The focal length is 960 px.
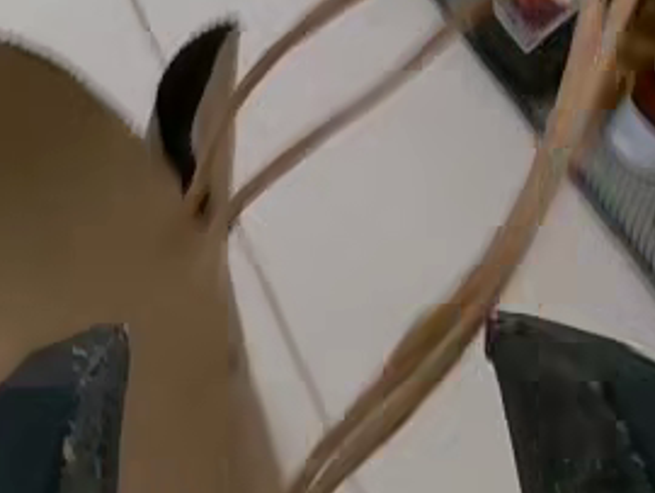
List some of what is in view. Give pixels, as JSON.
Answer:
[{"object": "loose handle", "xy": [469, 292]}]

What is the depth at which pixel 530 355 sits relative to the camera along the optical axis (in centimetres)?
9.6

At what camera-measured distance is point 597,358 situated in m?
0.09

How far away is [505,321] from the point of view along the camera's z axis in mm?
106

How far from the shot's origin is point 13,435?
0.07 meters
